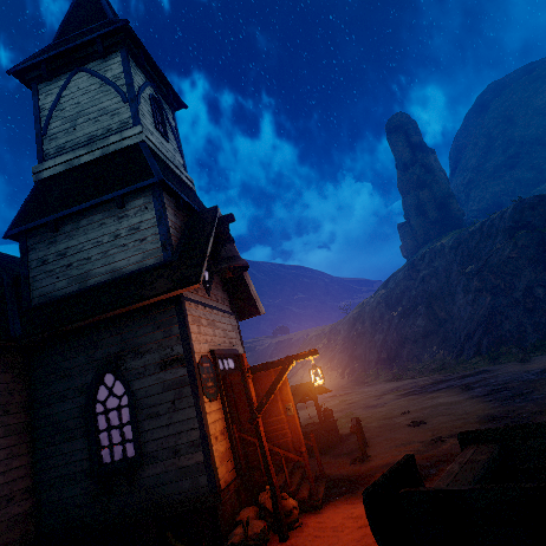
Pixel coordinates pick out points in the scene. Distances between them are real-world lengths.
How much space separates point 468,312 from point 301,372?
24.1 metres

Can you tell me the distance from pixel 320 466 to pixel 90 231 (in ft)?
27.3

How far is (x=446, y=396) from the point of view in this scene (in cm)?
1726

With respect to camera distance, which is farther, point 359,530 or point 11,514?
point 11,514

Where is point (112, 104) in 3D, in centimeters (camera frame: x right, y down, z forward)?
(-464, -489, 1077)

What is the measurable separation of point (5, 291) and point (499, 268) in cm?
3580

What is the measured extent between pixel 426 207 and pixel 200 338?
62394 millimetres

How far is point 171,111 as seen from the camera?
13995 millimetres

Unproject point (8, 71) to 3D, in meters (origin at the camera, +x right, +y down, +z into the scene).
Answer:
(-8.04, -6.14, 11.31)

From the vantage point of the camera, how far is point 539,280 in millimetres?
28742

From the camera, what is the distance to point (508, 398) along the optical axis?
13141mm

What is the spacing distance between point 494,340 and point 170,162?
27.1 meters

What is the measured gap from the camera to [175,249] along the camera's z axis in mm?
9169

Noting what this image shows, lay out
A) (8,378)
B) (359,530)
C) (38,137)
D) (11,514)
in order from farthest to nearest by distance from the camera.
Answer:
(38,137) → (8,378) → (11,514) → (359,530)

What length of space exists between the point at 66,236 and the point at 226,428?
618cm

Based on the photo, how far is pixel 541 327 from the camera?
26316mm

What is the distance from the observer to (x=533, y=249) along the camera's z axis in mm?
31534

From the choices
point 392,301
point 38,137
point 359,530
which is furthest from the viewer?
point 392,301

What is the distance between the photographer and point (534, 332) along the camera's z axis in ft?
86.7

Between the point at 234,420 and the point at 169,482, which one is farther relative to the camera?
the point at 234,420

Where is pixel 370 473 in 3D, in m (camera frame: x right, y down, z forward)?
(2.40, 4.91, 9.55)

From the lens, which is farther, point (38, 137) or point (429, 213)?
point (429, 213)

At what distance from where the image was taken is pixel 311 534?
700 centimetres
